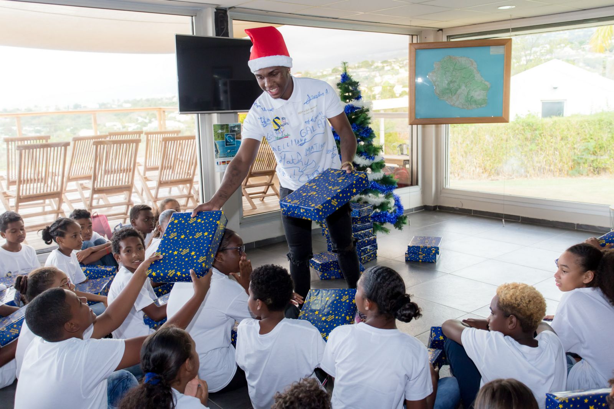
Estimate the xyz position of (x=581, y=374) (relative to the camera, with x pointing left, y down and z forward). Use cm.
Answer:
(-116, 72, 219)

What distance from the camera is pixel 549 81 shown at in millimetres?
6551

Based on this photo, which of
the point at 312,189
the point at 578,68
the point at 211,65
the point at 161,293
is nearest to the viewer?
the point at 312,189

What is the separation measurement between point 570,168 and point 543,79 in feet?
3.88

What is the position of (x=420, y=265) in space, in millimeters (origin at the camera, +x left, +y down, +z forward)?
(-1110, 593, 5055)

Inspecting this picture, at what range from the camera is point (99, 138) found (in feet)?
17.9

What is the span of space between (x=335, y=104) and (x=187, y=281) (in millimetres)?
1394

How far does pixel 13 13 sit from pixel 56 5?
0.43 metres

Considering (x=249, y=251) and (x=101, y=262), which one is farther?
(x=249, y=251)

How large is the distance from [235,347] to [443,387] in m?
1.07

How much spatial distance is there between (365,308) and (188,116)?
4156mm

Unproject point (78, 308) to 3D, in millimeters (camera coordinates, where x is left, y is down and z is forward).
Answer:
(859, 391, 1946)

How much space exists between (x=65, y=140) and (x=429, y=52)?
429 cm

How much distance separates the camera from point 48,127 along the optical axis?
5168 mm

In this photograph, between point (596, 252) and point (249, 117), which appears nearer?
point (596, 252)

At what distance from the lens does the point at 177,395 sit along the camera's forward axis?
1.71 meters

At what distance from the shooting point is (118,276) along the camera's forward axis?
2.88 meters

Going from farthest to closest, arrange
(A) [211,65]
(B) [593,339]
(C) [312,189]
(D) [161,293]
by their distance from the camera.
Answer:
(A) [211,65] > (D) [161,293] > (C) [312,189] > (B) [593,339]

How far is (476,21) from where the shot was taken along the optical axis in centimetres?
676

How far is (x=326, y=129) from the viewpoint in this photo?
10.2ft

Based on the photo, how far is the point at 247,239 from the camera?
5.95m

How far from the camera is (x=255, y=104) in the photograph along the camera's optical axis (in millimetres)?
3115

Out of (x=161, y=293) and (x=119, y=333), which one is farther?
(x=161, y=293)
